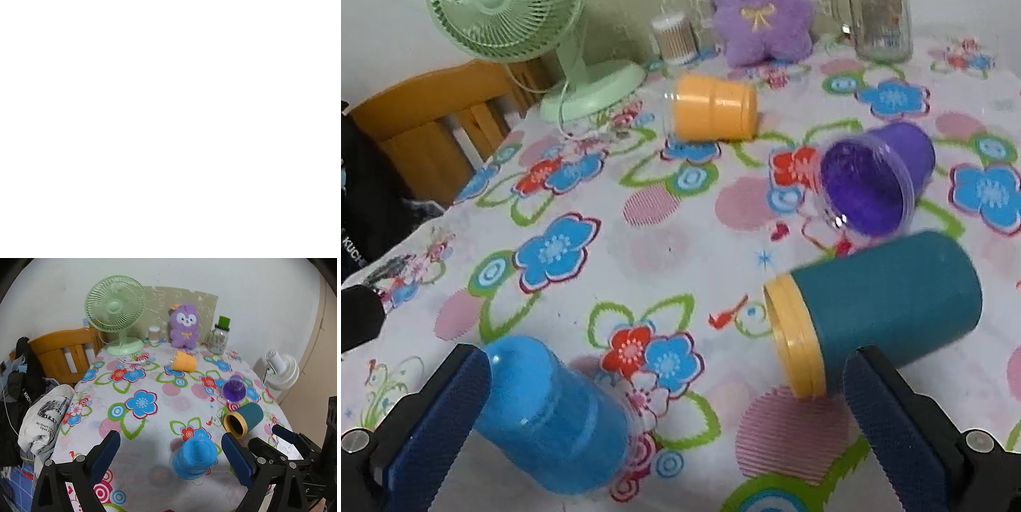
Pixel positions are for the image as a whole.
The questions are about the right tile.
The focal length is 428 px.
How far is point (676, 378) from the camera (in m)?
0.241
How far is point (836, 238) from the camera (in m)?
0.281
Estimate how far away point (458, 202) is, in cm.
50.9
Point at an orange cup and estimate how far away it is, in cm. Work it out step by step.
Location: (715, 107)
Edge pixels: (672, 107), (757, 107)
Span in pixels = 757 − 672 = 85 px
Physical span ≈ 8.0 cm
Depth = focal length × physical span ÷ span in pixels = 428 × 8.0 ÷ 85 = 40.3 cm
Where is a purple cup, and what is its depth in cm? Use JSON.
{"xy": [873, 179], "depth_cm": 29.4}
